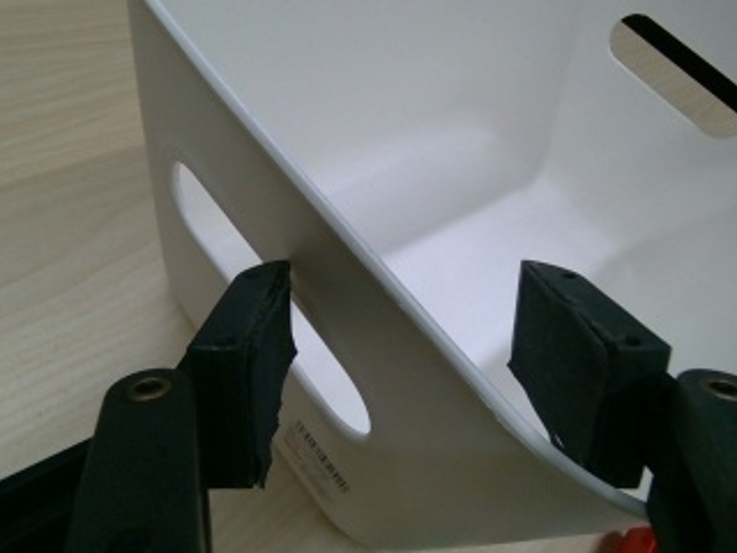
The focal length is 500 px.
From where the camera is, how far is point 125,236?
0.23m

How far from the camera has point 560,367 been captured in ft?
0.28

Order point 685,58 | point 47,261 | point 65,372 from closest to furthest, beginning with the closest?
point 65,372
point 47,261
point 685,58

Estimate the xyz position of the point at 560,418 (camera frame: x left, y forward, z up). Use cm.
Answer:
(-3.3, 8.6, -2.4)

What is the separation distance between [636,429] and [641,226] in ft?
0.85

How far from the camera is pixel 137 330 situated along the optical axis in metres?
0.21

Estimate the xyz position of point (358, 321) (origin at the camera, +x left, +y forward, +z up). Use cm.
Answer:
(0.2, 9.3, -0.8)

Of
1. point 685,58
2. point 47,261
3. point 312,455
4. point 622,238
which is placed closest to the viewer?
point 312,455

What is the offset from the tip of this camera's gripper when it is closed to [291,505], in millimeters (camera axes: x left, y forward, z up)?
(38, 79, -81)

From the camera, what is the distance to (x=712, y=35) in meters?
0.24

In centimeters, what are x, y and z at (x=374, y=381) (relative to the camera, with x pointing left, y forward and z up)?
(-0.1, 9.9, -2.1)

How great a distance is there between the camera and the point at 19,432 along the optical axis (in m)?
0.18

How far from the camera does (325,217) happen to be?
8.7 centimetres

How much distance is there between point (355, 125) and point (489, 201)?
0.10 meters

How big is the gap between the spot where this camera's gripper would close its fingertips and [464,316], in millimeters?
151

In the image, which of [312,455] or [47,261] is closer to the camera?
[312,455]

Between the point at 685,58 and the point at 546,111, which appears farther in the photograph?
the point at 685,58

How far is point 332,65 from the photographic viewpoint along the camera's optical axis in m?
0.23

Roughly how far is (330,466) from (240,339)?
0.10 m

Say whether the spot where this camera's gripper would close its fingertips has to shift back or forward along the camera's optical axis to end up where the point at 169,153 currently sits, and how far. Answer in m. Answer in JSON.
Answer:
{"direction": "forward", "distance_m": 0.043}

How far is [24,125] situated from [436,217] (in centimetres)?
22.2

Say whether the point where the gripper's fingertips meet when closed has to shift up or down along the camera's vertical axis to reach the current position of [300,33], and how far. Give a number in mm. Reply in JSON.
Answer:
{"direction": "up", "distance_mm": 108}

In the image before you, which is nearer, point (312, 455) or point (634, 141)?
point (312, 455)

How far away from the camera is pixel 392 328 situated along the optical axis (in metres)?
0.09

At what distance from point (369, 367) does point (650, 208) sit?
0.26 meters

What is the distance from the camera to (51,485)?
6.4 cm

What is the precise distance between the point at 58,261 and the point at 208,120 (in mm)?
151
